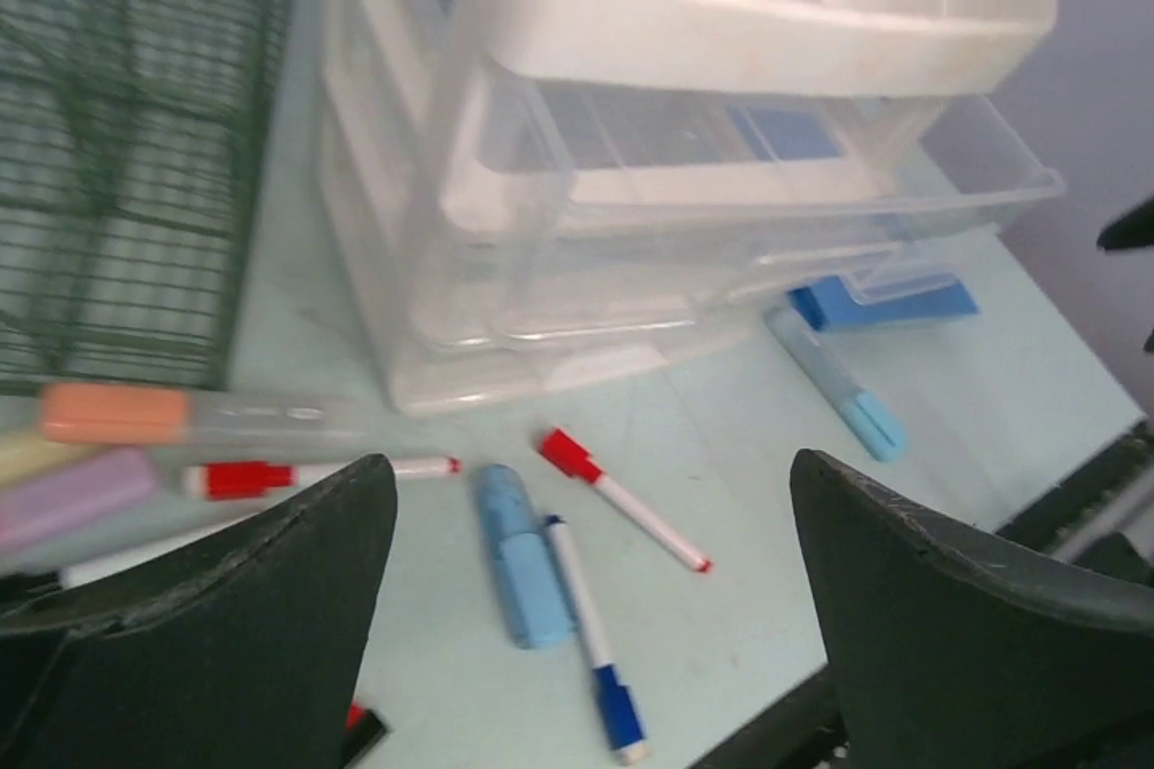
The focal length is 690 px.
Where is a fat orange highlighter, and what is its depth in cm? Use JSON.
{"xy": [116, 415], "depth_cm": 25.6}
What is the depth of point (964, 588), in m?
0.079
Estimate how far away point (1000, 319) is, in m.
0.574
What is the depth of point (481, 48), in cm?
18.6
